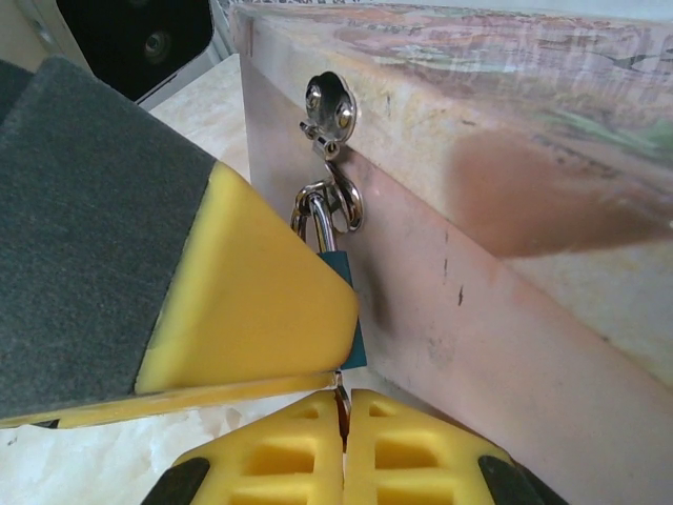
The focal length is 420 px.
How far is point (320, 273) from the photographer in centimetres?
7.1

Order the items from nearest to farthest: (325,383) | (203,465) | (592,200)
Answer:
(592,200)
(203,465)
(325,383)

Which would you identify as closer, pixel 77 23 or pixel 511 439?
pixel 511 439

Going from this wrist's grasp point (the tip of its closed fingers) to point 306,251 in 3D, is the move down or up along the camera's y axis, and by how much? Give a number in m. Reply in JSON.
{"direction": "up", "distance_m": 0.036}

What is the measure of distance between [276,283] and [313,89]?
47 mm

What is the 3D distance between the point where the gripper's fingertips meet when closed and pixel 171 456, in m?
0.143

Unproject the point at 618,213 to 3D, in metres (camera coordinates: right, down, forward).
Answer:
(0.026, -0.004, 0.037)

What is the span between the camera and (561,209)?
4.2 cm

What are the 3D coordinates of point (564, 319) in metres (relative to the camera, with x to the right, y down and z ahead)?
(0.026, 0.007, 0.047)

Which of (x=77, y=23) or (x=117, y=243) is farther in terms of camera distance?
(x=77, y=23)

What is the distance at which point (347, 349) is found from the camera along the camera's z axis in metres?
0.076

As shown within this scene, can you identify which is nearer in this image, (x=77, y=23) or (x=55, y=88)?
(x=55, y=88)

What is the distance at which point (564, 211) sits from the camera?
4.2cm

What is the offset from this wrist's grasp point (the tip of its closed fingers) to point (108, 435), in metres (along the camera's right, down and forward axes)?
(-0.121, 0.059, 0.123)

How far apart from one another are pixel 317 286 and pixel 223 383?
0.022 metres

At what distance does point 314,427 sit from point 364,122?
5.6 centimetres

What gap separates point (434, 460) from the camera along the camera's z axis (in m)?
0.068

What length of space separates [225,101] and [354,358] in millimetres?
521

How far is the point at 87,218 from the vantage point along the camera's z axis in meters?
0.055

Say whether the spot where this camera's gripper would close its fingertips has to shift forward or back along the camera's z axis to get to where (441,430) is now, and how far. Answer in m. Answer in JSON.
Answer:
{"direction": "back", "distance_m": 0.021}

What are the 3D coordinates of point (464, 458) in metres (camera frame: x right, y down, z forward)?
(0.020, 0.031, 0.064)

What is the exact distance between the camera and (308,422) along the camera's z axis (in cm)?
7.6

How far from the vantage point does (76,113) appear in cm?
5.9

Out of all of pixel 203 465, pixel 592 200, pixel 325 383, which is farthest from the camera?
pixel 325 383

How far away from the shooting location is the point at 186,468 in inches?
2.43

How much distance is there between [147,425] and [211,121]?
380mm

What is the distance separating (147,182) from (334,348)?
0.041 metres
